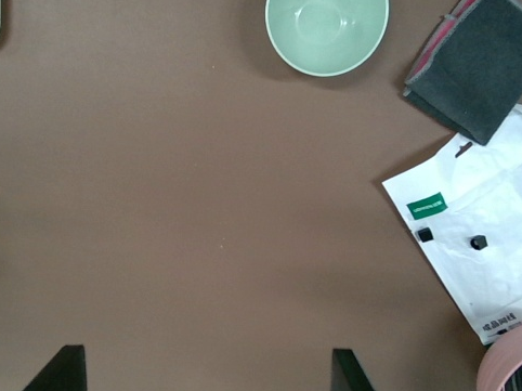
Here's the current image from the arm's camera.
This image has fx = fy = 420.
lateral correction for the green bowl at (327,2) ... Right
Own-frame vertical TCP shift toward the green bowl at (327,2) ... Up
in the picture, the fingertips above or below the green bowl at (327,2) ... Below
